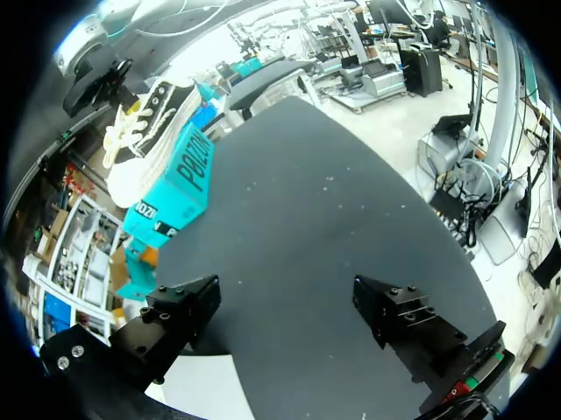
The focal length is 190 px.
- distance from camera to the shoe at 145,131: 16.9 centimeters
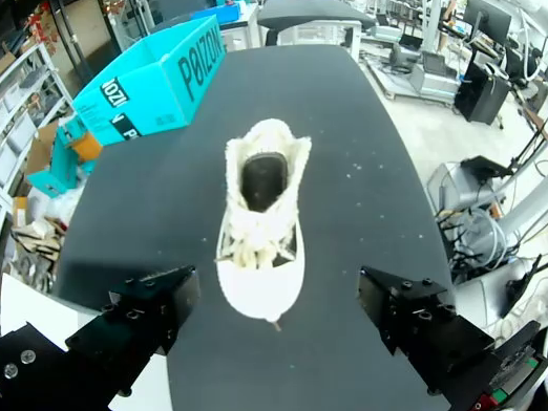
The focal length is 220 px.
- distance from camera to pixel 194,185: 33.3 centimeters
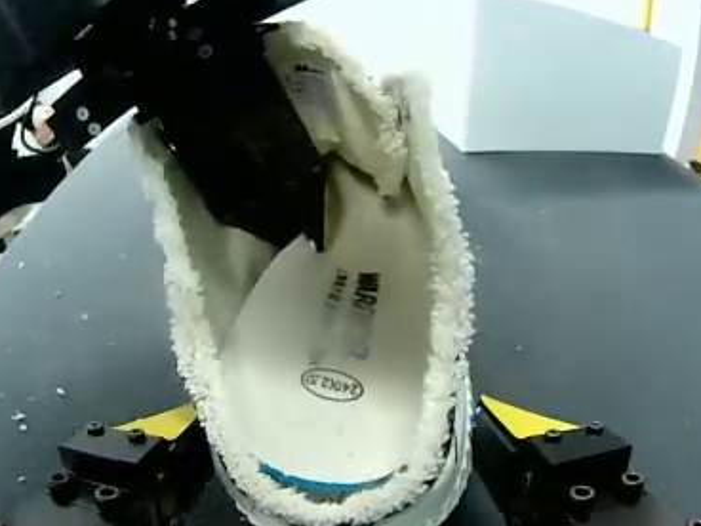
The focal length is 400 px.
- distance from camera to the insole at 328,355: 11.4 centimeters
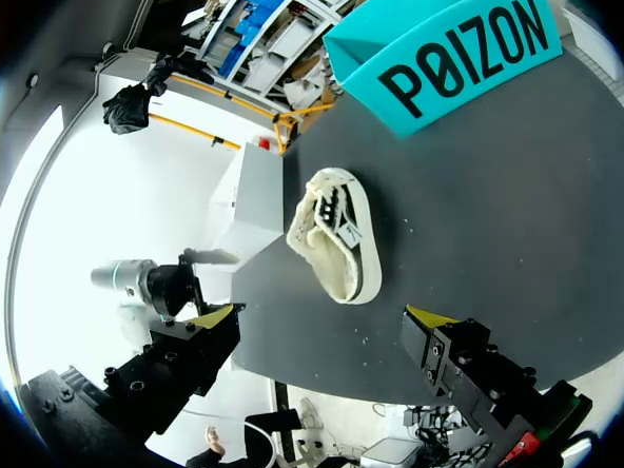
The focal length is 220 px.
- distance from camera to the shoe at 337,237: 29.9 centimeters
